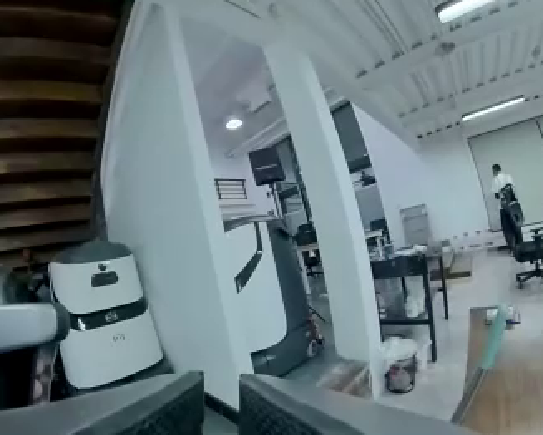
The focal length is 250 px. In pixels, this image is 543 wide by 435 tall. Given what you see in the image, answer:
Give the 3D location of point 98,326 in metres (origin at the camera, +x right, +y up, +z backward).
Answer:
(-0.951, -0.599, -1.100)

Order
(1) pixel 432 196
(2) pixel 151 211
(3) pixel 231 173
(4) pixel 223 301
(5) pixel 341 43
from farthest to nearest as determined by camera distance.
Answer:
(3) pixel 231 173 > (1) pixel 432 196 > (5) pixel 341 43 > (2) pixel 151 211 > (4) pixel 223 301

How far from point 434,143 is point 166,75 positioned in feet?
20.595

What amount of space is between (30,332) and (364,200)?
7804 millimetres

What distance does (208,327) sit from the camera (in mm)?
1089

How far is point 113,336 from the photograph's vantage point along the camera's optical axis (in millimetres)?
1136

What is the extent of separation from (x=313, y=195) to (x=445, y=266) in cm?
408.6

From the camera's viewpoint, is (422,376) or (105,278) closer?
(105,278)

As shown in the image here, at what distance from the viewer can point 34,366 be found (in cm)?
11.5

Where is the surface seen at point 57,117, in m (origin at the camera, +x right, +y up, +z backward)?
(-1.487, 0.784, -1.361)

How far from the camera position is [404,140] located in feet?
16.491

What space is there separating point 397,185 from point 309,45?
16.730ft

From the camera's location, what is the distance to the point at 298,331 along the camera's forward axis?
5.142ft

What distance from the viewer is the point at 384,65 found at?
2.761m

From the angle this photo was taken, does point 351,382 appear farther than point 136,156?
No

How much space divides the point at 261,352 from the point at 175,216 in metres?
0.929

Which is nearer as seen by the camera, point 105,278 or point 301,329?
point 105,278

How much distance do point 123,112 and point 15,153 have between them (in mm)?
882

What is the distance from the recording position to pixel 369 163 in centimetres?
713.5

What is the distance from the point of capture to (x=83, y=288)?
3.647 feet

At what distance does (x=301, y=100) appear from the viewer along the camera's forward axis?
1677mm

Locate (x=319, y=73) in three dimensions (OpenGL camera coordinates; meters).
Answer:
(0.501, 1.404, -2.361)

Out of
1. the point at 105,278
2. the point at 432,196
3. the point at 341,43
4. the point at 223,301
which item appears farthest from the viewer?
the point at 432,196
